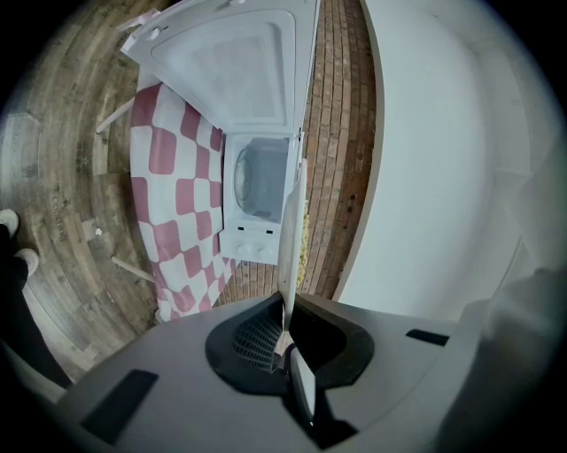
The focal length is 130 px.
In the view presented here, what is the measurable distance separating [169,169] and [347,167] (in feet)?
2.644

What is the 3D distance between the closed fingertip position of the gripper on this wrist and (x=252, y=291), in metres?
0.975

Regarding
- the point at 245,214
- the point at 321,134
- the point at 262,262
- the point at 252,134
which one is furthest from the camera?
the point at 321,134

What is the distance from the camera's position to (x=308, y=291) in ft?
3.186

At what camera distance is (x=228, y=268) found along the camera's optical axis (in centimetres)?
54.6

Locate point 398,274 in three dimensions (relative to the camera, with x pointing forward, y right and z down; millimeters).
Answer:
(731, 807, 341)

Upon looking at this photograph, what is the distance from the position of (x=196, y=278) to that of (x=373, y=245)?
0.849 metres

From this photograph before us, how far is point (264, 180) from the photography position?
625 mm

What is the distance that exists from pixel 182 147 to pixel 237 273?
853 mm

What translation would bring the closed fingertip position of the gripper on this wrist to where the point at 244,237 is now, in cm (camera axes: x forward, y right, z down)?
(32.1, -13.4, -1.5)

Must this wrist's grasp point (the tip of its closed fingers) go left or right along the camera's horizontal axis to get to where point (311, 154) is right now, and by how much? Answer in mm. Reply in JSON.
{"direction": "right", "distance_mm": 156}

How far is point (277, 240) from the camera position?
42.6 cm

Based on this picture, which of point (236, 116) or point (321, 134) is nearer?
point (236, 116)

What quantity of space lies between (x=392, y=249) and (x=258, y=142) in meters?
0.943

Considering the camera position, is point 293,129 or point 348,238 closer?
point 293,129

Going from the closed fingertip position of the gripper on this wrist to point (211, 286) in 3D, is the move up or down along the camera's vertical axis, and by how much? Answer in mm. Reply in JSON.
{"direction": "down", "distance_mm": 157}

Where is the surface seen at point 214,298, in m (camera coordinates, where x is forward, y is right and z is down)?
(0.436, -0.252, 0.273)

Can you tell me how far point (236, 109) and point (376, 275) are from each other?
1.057 m

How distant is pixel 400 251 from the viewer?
0.680m

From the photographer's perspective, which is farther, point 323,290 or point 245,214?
point 323,290

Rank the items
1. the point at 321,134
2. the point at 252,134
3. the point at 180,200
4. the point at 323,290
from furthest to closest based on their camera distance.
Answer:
the point at 323,290 → the point at 321,134 → the point at 252,134 → the point at 180,200

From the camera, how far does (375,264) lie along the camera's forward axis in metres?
0.718

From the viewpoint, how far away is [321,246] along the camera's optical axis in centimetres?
85.2

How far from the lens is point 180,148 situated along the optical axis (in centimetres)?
22.2

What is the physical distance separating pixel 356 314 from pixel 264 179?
0.637m

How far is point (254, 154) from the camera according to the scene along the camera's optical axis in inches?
22.45

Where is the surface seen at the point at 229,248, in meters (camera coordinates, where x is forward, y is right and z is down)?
(0.444, -0.184, 0.078)
